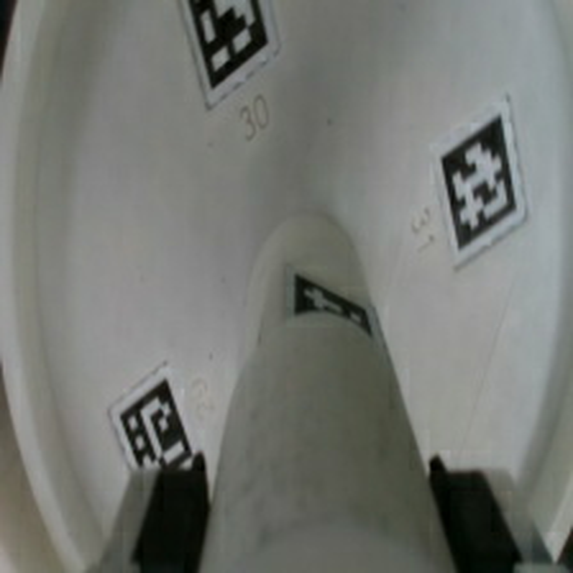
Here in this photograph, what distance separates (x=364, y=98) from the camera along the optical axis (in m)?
0.140

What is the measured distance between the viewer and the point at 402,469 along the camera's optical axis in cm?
7.2

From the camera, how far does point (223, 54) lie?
13.7 centimetres

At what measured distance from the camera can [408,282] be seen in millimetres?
151

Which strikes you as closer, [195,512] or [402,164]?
[195,512]

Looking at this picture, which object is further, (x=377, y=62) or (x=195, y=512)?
(x=377, y=62)

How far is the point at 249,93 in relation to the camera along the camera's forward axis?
140 mm

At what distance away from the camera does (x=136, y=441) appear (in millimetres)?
162

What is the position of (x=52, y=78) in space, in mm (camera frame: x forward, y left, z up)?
(138, 81, 39)

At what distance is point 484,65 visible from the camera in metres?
0.138

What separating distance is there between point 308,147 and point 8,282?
111mm

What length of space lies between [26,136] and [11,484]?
0.227 feet

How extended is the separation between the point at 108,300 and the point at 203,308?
35 millimetres

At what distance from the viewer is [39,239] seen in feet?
0.482

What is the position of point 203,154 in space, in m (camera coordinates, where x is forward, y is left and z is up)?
(0.143, 0.031, 0.025)

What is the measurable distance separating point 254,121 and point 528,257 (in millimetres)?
104

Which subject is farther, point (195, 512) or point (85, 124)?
point (85, 124)

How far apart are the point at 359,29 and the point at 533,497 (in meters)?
0.126

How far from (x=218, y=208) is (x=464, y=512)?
0.099 m

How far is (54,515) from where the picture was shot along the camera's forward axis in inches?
5.99

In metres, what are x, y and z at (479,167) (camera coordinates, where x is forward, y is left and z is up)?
(0.144, -0.067, 0.023)
